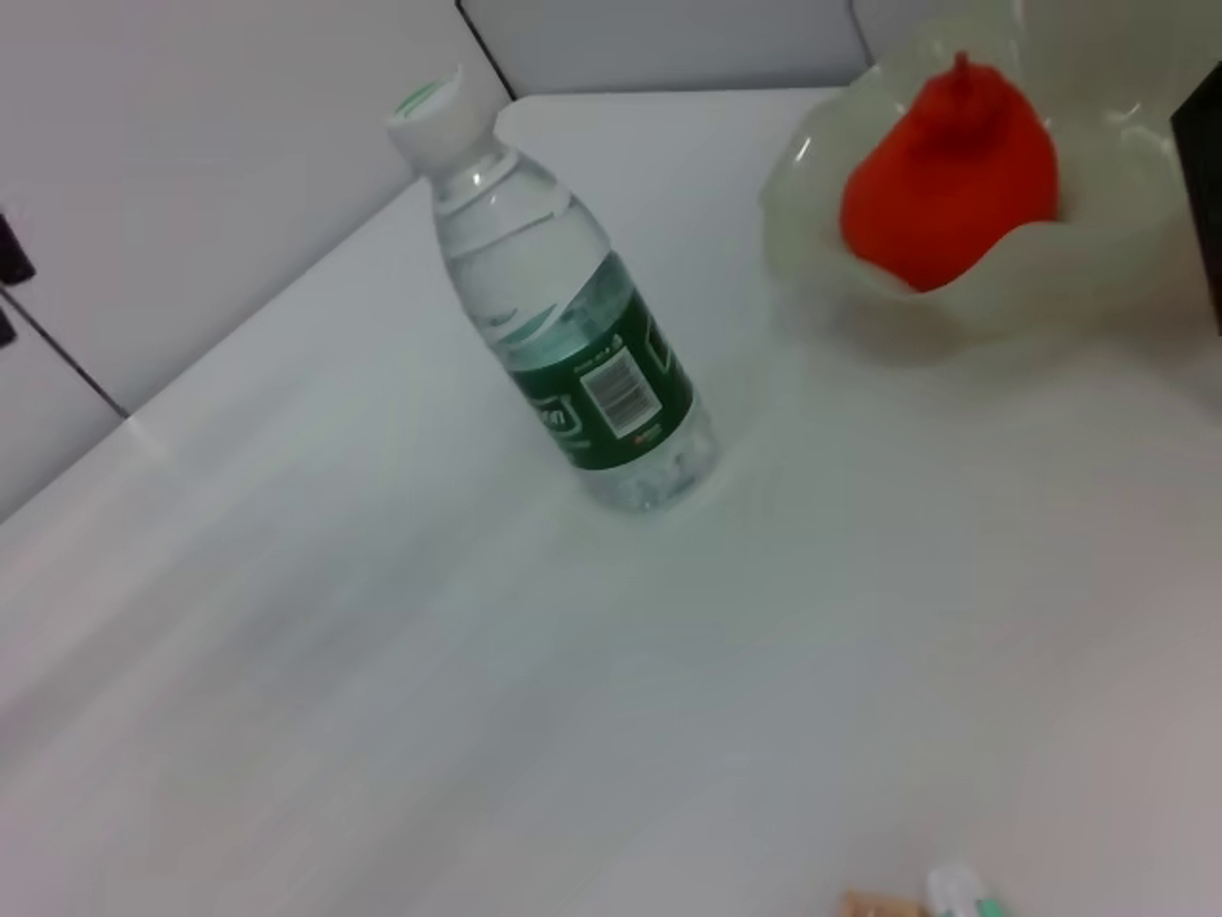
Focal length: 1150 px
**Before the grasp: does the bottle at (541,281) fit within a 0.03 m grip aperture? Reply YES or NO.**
NO

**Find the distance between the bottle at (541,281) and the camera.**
0.408 m

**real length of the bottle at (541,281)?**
0.180 m

